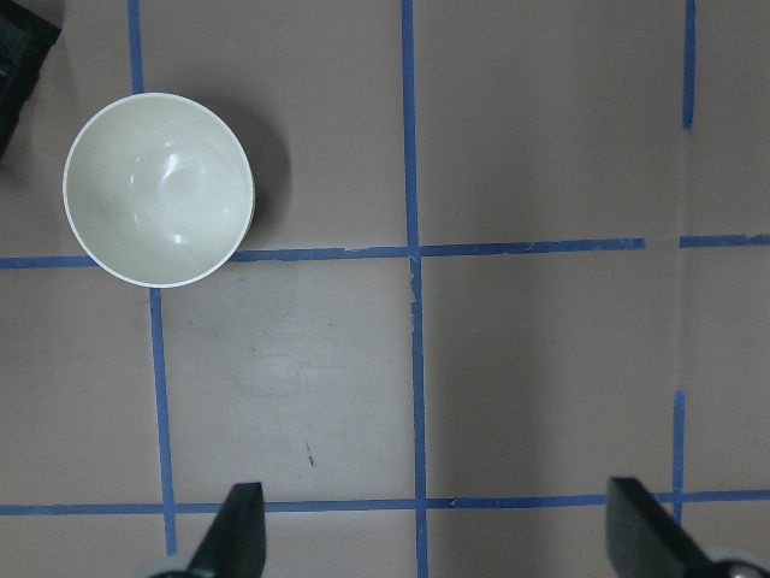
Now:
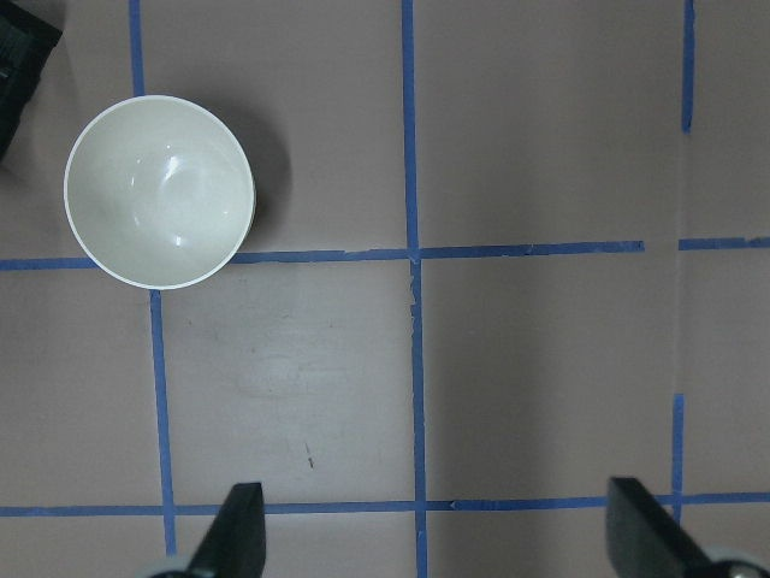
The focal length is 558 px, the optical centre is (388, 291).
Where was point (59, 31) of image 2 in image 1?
[58, 29]
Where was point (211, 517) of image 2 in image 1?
[211, 516]
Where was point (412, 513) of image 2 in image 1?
[412, 511]
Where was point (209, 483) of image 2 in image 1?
[210, 481]
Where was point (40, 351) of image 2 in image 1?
[40, 349]
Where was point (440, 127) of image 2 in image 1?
[440, 124]
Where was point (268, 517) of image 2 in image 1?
[269, 515]
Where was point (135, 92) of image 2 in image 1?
[134, 89]
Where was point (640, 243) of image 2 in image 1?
[641, 241]
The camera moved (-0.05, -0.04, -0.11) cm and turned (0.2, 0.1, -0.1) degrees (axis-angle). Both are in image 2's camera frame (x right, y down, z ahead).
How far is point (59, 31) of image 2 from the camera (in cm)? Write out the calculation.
In image 1: (58, 29)
Lens distortion: small
Without the rotation = (58, 29) rotated by (-0.2, -0.1, 0.1) degrees = (58, 31)
Shift in x = 58 − 59 = -1 px, too small to triangulate
Estimated depth ≈ 49.5 cm
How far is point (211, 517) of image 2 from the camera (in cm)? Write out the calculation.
In image 1: (211, 516)
Lens distortion: small
Without the rotation = (211, 516) rotated by (-0.2, -0.1, 0.1) degrees = (209, 518)
Shift in x = 209 − 211 = -2 px, too small to triangulate
Estimated depth ≈ 53.7 cm
